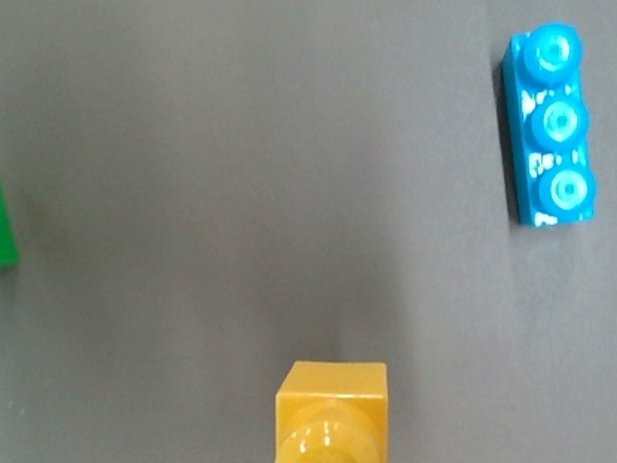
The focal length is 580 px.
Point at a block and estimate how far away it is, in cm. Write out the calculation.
Pixel: (549, 121)
Edges: (538, 28), (559, 223)
Size in pixels = sqrt((559 - 538)^2 + (223 - 28)^2) = 196 px
Real size ≈ 9.3 cm
Distance = focal length * real size / size in pixels = 580 * 9.3 / 196 = 27.5 cm
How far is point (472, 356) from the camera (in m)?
0.34
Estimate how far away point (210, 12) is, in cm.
33.1
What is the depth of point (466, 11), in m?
0.31
